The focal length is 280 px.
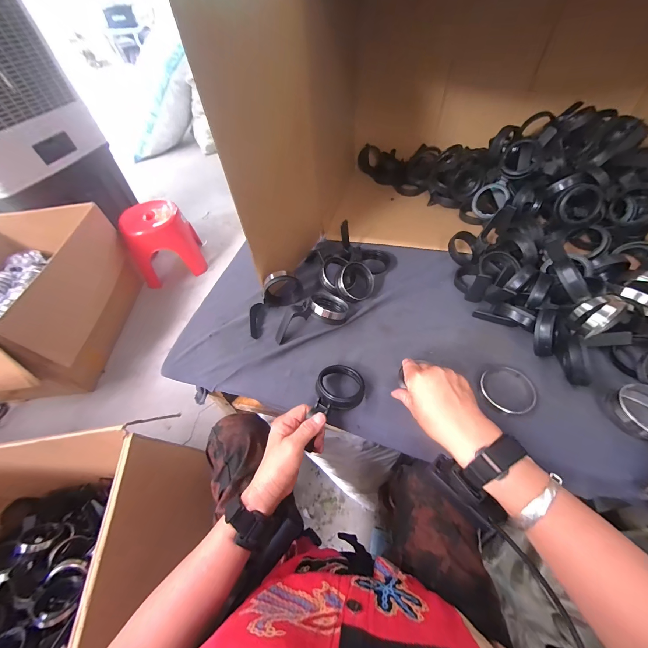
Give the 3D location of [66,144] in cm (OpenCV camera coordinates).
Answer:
(-112.3, -78.0, 120.5)

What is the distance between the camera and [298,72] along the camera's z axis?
413 mm

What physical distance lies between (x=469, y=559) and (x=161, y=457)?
0.56 meters

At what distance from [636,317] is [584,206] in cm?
26.6

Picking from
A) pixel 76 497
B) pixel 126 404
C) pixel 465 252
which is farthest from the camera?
pixel 126 404

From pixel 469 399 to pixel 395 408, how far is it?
0.389ft

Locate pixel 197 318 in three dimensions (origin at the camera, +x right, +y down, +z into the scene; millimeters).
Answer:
(-240, -10, 527)

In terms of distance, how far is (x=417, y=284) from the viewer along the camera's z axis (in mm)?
545

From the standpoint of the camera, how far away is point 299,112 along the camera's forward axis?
1.470 ft

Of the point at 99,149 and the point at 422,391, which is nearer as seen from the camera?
the point at 422,391

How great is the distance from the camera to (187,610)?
0.890 ft

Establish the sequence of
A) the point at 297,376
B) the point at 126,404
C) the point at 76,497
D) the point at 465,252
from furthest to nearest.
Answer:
the point at 126,404, the point at 76,497, the point at 465,252, the point at 297,376

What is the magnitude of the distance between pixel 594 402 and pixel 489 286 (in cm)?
21.4

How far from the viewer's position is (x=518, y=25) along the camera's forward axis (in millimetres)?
582

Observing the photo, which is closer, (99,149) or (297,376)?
(297,376)

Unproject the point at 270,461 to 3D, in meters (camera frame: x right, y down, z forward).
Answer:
(-0.065, 0.167, 0.336)

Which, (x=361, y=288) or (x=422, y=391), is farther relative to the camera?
(x=361, y=288)

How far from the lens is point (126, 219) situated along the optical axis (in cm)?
120.8

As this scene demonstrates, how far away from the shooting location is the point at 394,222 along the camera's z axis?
0.69m

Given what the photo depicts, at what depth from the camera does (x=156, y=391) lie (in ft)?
3.18

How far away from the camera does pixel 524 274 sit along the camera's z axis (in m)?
0.46

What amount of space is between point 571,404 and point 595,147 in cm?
53.3

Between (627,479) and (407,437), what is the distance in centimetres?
26.2
